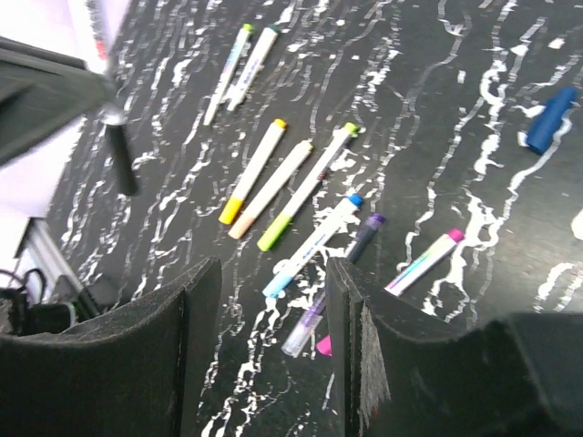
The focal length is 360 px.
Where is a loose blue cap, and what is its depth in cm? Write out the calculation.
Position in the image: (551, 118)
Endpoints: (531, 150), (567, 87)
Size in pixels = sqrt((567 - 531)^2 + (150 - 87)^2) = 73 px
Real size ≈ 4.3 cm
Depth = focal length * real size / size in pixels = 360 * 4.3 / 73 = 21.2 cm
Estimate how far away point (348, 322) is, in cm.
9.9
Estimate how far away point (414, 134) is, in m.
0.284
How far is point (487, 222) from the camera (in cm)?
24.2
